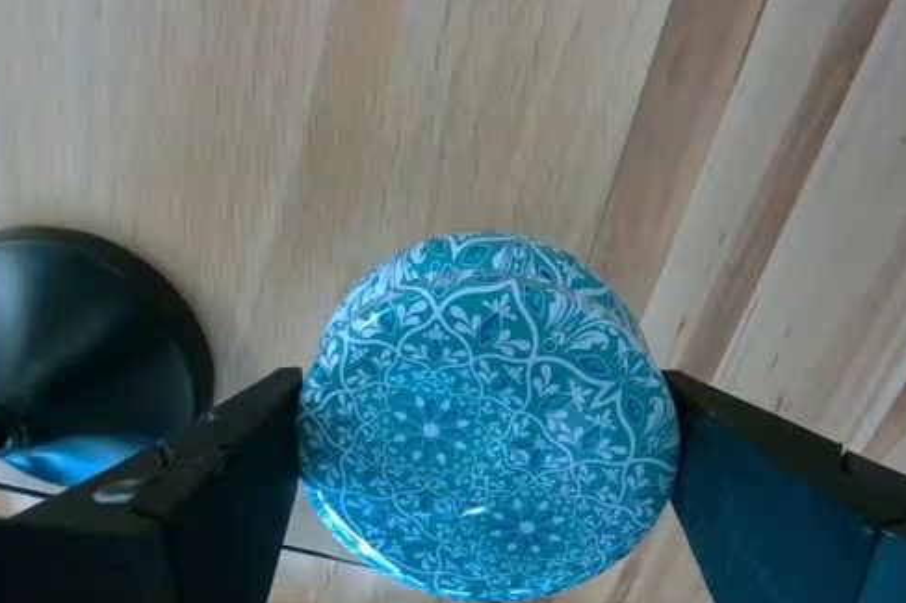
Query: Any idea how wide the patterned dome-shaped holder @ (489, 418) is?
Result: Approximately 61 mm.
